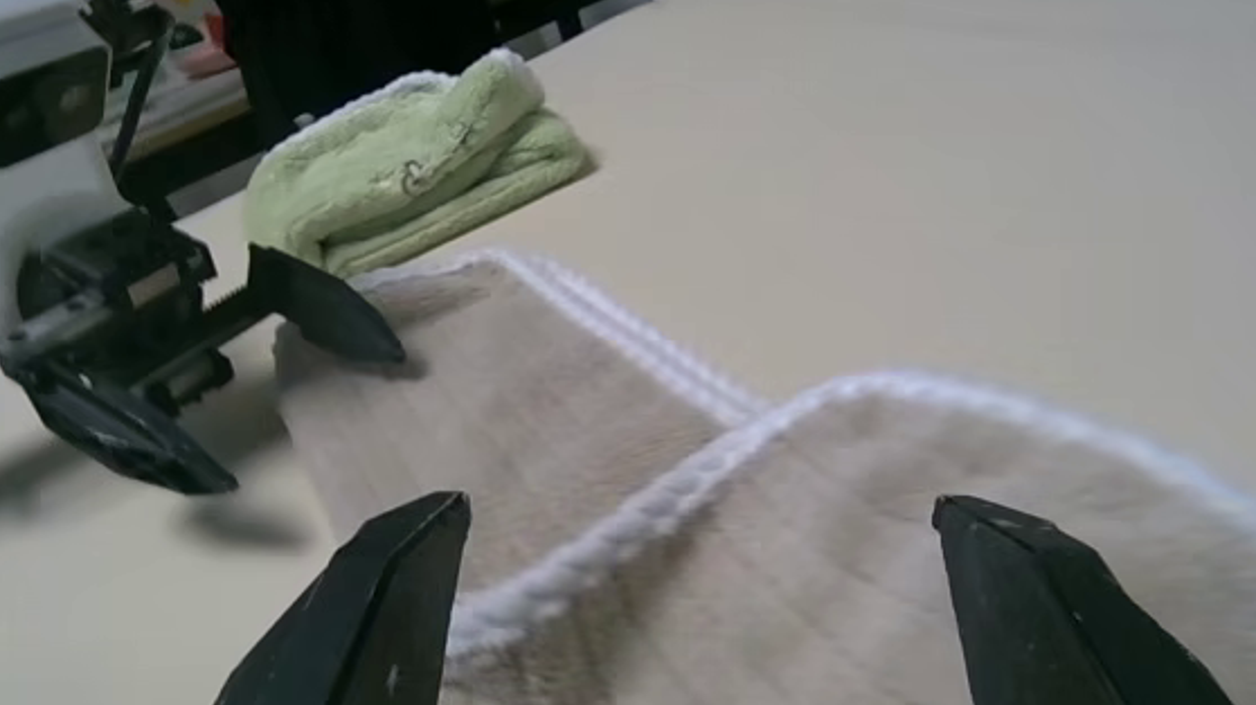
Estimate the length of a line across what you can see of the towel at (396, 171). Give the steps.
Actual size ≈ 16.9 cm
Edge pixels: (253, 240), (542, 103)
Apparent size = √((542 - 253)² + (240 - 103)²) = 320 px
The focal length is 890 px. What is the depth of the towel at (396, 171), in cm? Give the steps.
Depth = focal length · actual size / apparent size = 890 · 16.9 / 320 = 47.0 cm
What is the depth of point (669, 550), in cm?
20.8
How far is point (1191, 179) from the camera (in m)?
0.30
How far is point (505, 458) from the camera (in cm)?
27.3
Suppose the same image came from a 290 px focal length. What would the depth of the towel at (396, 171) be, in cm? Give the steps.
Depth = focal length · actual size / apparent size = 290 · 16.9 / 320 = 15.3 cm
